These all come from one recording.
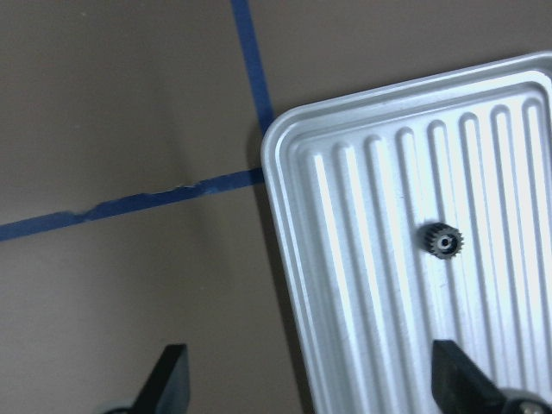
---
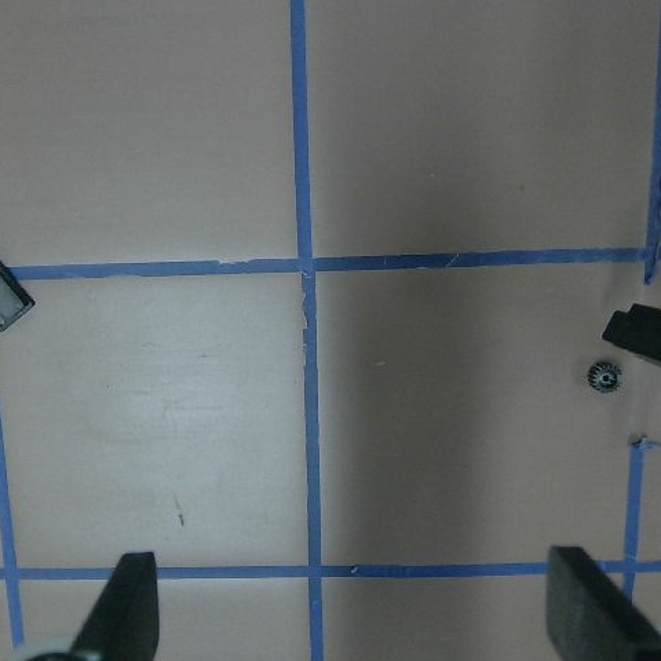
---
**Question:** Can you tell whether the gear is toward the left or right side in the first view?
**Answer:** Right.

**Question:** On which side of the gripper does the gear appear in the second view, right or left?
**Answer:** Right.

